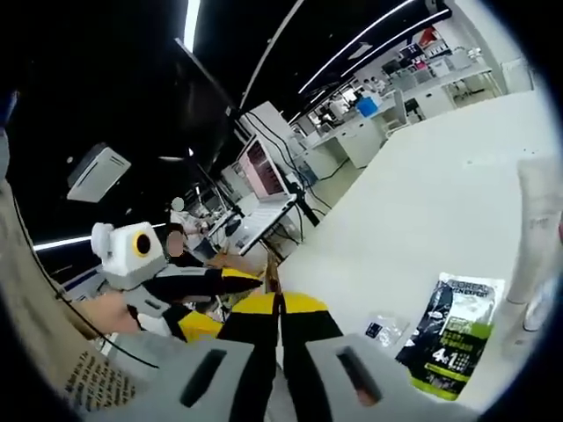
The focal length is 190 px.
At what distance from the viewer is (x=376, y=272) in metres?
0.30

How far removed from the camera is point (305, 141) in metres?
3.74

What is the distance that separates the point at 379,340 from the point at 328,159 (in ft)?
12.66

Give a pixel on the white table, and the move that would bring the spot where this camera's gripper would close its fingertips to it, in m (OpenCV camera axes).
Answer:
[422, 184], offset (0.373, -0.127, 0.255)

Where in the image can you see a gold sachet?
(272, 274)

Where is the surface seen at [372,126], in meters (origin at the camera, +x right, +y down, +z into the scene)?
(1.337, -1.212, 2.209)

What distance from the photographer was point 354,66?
3973 mm

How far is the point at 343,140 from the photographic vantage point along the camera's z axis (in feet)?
9.08

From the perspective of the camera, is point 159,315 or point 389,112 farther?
point 389,112

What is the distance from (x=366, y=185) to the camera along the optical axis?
2.066 feet

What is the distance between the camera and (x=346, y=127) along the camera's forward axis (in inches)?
104.76

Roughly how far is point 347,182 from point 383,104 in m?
1.46

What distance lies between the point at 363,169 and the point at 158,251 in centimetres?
312.7

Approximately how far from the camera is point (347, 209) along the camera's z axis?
0.58 meters

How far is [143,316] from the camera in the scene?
0.11 metres

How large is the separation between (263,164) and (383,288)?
53.9cm

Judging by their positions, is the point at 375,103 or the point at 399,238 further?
the point at 375,103

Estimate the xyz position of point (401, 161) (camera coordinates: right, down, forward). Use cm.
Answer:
(45.6, -18.5, 56.3)

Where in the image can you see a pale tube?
[538, 220]

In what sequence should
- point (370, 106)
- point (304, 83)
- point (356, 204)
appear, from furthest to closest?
point (304, 83)
point (370, 106)
point (356, 204)

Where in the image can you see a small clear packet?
[384, 327]
